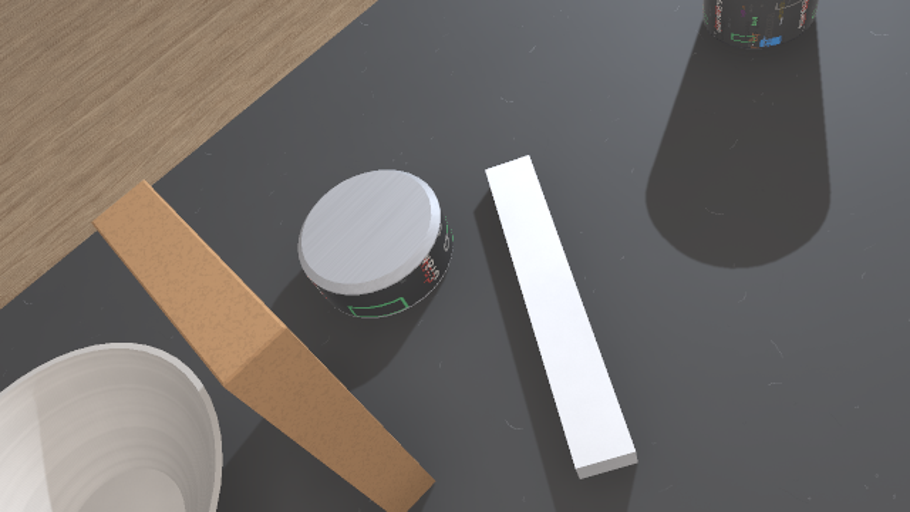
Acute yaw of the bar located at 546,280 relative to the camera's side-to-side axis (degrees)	79°
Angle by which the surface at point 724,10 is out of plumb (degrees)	0°
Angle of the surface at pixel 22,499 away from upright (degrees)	44°
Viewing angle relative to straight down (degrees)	37°
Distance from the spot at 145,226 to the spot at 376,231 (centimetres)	15.4 centimetres
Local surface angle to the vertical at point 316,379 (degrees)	0°
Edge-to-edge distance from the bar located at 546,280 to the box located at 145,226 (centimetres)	6.6 centimetres
